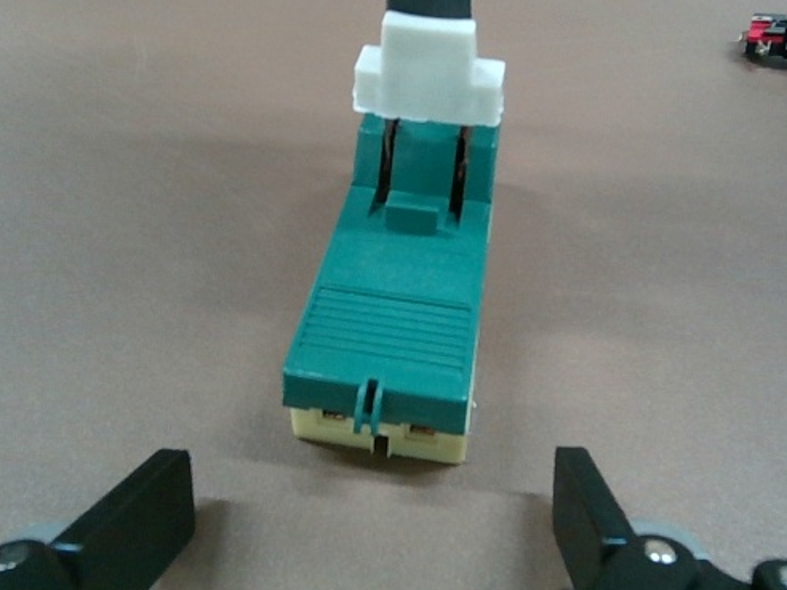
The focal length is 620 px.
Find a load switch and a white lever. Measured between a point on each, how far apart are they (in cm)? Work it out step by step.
Load switch: pixel (402, 298), depth ≈ 15.5 cm
White lever: pixel (429, 69), depth ≈ 16.8 cm
Gap across the image ≈ 6.2 cm
Depth gap = 16.8 - 15.5 = 1.3 cm
Straight-line distance = sqrt(gap across the image^2 + depth gap^2) = sqrt(6.2^2 + 1.3^2) = 6.3 cm
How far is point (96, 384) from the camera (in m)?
0.169
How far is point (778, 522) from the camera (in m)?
0.147
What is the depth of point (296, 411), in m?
0.149
